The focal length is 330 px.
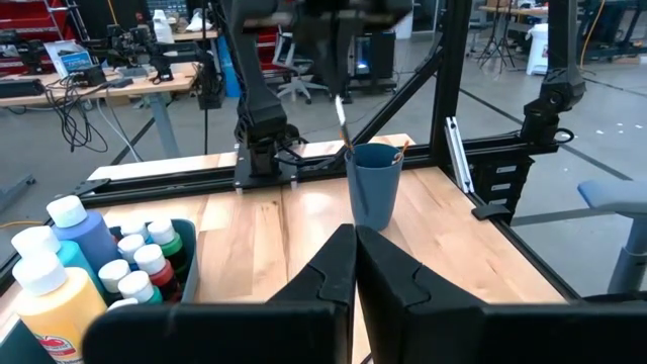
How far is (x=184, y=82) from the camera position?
175.4 centimetres

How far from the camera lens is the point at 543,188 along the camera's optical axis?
2.086m

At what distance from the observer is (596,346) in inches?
1.40

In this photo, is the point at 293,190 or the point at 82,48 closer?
the point at 293,190

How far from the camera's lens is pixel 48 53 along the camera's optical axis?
198.6cm

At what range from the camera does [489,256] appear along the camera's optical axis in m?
0.463

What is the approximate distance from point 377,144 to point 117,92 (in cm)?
172.1

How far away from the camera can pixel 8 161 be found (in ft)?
9.070

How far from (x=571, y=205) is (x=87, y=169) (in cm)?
343.7

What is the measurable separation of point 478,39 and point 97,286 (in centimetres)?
607.9

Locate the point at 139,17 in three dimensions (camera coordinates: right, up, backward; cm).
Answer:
(-202.1, 180.4, -349.4)

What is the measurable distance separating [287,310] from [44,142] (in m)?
4.072

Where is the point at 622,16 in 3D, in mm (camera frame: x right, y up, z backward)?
(3878, 2205, -4259)

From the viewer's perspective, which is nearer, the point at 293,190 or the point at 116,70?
the point at 293,190

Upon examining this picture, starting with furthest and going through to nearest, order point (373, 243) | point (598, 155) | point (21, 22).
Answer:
point (21, 22)
point (598, 155)
point (373, 243)

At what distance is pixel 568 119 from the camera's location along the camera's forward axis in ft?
9.960

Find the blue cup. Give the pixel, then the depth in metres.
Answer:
[374, 184], 0.464 metres

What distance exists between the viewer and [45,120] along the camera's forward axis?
11.832ft
